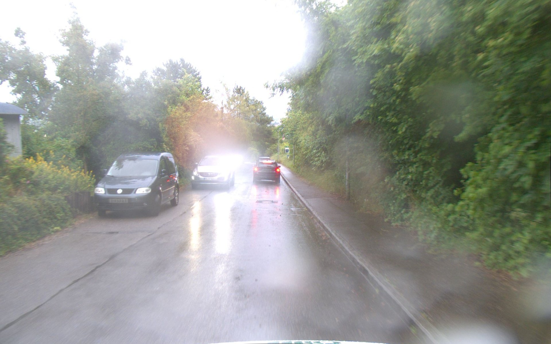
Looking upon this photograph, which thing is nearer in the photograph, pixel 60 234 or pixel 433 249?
pixel 433 249

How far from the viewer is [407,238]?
27.9ft

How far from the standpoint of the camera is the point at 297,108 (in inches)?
664

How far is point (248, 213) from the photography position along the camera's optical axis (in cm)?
1398

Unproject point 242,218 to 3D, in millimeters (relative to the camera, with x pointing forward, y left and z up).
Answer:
(12655, 1016, -1283)

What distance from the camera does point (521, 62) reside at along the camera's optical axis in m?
4.79

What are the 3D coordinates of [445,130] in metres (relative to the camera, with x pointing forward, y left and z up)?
(9.24, -3.30, 0.75)

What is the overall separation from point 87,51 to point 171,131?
5776 millimetres

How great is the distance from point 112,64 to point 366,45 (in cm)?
1134

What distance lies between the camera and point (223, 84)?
192 feet

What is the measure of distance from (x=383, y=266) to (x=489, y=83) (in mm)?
2918

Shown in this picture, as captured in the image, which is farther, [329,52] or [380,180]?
[380,180]

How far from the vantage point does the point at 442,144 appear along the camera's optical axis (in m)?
9.24

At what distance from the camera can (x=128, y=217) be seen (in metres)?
12.5

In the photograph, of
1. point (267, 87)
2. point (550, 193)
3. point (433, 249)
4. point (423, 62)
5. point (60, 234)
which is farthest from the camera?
point (267, 87)

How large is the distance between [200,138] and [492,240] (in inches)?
808

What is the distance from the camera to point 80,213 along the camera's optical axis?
42.4ft

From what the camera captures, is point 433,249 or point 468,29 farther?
point 433,249

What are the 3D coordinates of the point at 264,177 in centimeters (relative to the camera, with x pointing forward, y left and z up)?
(2895, 95, -49)

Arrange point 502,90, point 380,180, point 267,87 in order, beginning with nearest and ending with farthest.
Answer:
1. point 502,90
2. point 267,87
3. point 380,180

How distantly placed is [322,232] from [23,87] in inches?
555

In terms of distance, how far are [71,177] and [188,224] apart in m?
3.96

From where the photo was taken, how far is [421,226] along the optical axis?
847cm
